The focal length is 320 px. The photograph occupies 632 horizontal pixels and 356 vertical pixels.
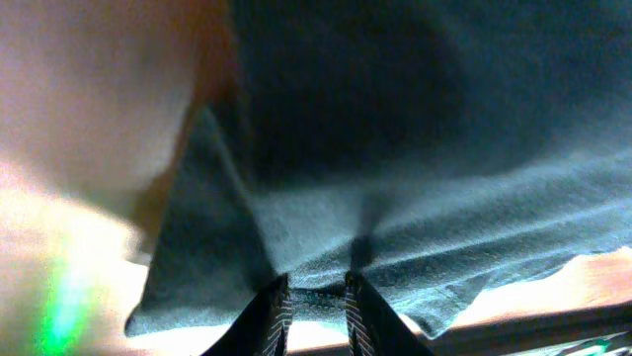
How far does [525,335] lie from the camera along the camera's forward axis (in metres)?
0.23

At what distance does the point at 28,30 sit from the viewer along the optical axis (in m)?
0.04

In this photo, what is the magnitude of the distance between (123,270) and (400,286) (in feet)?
0.30

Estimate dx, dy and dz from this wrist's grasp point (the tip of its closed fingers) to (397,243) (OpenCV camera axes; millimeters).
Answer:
(25, -14, 3)

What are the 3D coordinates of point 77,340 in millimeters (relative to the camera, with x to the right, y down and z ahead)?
(-76, 51, 100)

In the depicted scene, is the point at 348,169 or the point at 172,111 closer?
the point at 172,111

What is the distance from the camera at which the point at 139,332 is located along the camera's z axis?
10.4 centimetres

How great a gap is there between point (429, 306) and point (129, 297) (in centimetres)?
11.9

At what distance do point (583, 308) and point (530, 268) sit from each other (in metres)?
0.17

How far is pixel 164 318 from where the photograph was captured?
99 mm

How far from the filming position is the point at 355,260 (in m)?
0.10

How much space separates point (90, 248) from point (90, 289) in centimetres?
1.9

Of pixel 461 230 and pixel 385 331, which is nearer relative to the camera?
pixel 385 331

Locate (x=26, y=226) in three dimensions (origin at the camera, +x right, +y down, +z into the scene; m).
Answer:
(-0.053, 0.009, 0.058)

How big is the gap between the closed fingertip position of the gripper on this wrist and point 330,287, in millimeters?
19

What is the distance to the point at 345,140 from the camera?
2.51 inches

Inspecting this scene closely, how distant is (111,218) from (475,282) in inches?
5.40

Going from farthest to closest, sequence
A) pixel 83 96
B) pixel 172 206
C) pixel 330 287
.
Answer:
pixel 330 287, pixel 172 206, pixel 83 96

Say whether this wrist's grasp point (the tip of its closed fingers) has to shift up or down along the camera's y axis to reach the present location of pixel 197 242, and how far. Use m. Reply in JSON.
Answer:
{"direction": "up", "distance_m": 0.019}

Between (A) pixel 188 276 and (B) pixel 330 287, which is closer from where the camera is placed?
(A) pixel 188 276

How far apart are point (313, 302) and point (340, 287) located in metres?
0.01

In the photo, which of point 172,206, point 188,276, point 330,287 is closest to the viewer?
point 172,206

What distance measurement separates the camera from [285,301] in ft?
0.30

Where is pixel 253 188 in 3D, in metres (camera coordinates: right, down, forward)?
(-0.014, 0.002, 0.067)

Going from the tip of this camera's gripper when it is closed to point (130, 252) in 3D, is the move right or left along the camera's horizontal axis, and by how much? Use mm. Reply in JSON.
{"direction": "left", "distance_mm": 41}

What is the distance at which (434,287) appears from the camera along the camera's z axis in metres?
0.13

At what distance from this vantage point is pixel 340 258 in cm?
9.7
